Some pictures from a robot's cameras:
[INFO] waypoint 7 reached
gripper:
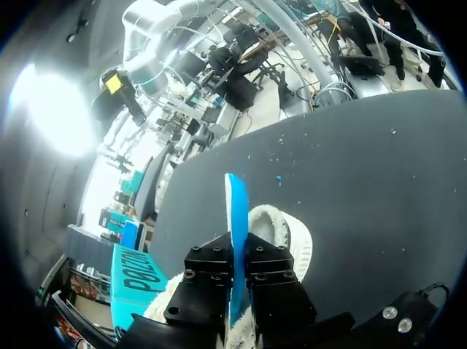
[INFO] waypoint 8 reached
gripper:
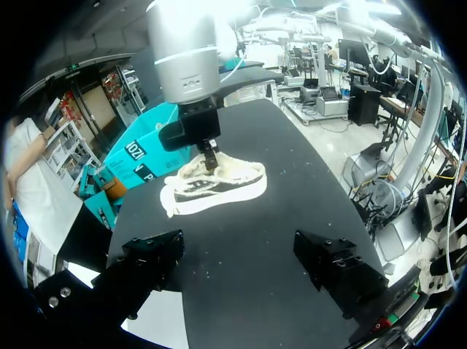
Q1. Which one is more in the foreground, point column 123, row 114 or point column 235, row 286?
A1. point column 235, row 286

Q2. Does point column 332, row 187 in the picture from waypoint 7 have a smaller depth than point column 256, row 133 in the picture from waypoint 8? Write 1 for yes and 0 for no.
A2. 1

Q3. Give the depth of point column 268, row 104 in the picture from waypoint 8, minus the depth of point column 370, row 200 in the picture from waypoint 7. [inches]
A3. 22.4 in

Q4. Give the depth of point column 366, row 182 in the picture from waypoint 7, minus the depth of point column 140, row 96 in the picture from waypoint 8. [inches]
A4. -103.6 in

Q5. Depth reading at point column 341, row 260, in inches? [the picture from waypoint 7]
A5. approx. 4.3 in

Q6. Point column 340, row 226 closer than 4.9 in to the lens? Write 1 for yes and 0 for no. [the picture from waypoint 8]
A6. 0

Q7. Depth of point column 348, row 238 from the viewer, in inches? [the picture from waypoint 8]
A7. approx. 8.9 in

